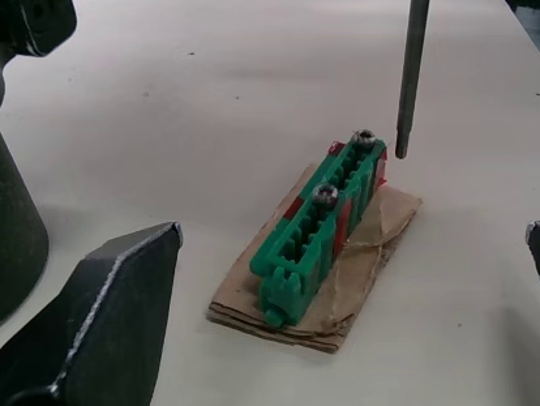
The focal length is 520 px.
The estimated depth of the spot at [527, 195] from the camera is 0.130m.
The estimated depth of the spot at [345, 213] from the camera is 0.109m.
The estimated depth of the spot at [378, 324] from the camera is 0.103m.
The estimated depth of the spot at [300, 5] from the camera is 0.220m.
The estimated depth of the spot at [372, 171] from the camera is 0.118m.
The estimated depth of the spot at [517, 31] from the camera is 0.203m.
